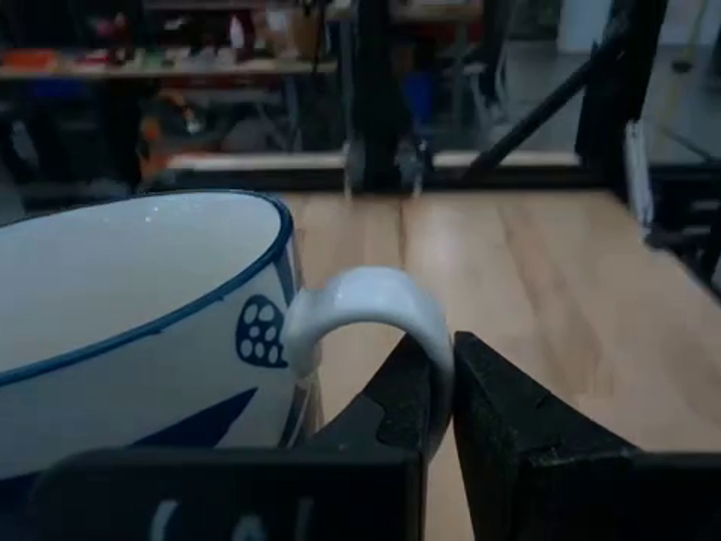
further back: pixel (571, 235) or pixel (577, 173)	pixel (577, 173)
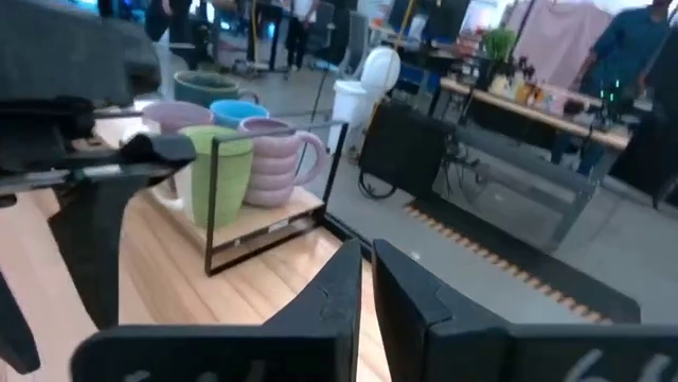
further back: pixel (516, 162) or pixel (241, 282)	pixel (516, 162)
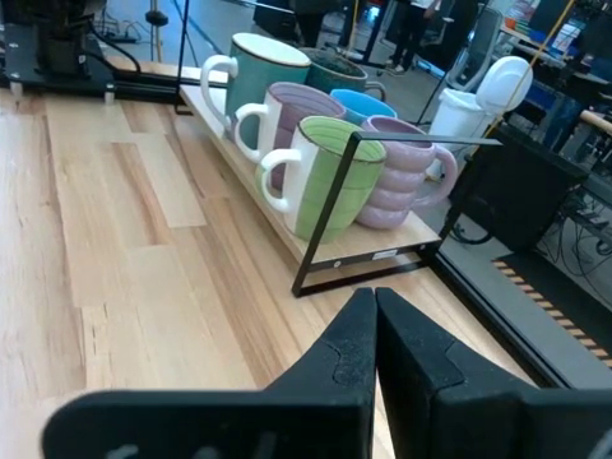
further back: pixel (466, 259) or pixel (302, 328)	pixel (466, 259)
